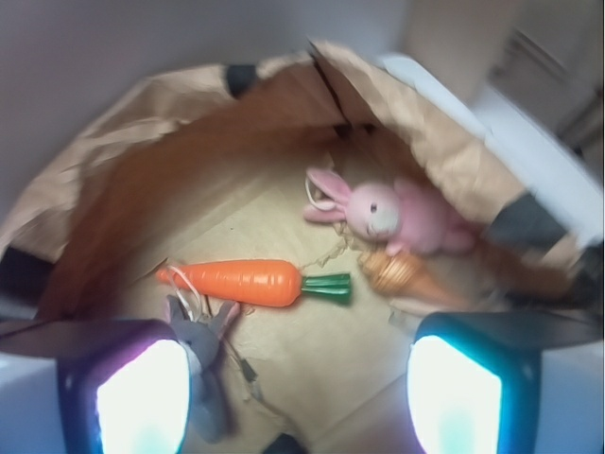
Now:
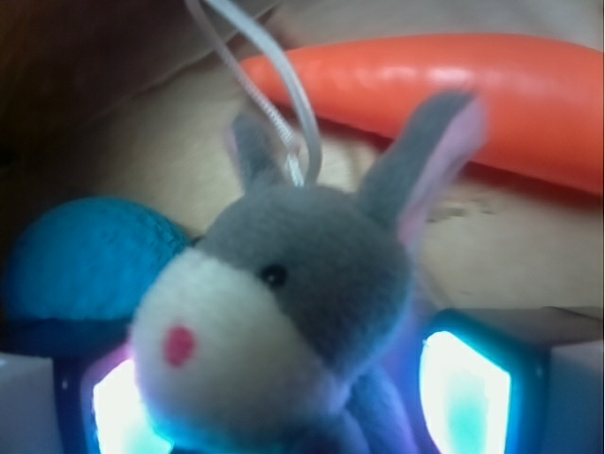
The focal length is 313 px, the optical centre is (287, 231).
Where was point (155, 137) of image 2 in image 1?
[134, 301]
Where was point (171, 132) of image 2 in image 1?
[140, 298]
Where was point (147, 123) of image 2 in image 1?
[131, 296]
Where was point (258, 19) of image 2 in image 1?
[168, 253]
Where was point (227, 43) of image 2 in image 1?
[157, 263]
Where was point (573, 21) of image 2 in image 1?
[278, 237]
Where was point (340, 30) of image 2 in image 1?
[195, 256]
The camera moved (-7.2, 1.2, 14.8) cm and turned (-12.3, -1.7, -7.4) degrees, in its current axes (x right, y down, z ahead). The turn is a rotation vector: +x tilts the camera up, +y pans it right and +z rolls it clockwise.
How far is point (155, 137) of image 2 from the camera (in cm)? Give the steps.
Same point in image 1: (134, 301)
Lens distortion: small
Without the rotation = (134, 301) rotated by (12.3, 1.7, 7.4) degrees = (145, 213)
Disparity in y = 213 - 137 = 76 px
Pixels from centre = 213 - 231 = -18 px
Depth = (focal length * move down - pixels from centre * move ahead) / disparity = (313 * 1.2 - (-18) * 14.8) / 76 = (375.6 - (-266.4)) / 76 = 642 / 76 = 8.4 cm
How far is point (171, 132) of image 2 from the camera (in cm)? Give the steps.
Same point in image 1: (140, 298)
Lens distortion: small
Without the rotation = (140, 298) rotated by (12.3, 1.7, 7.4) degrees = (151, 211)
Disparity in y = 211 - 132 = 79 px
Pixels from centre = 211 - 231 = -20 px
Depth = (focal length * move down - pixels from centre * move ahead) / disparity = (313 * 1.2 - (-20) * 14.8) / 79 = (375.6 - (-296)) / 79 = 671.6 / 79 = 8.5 cm
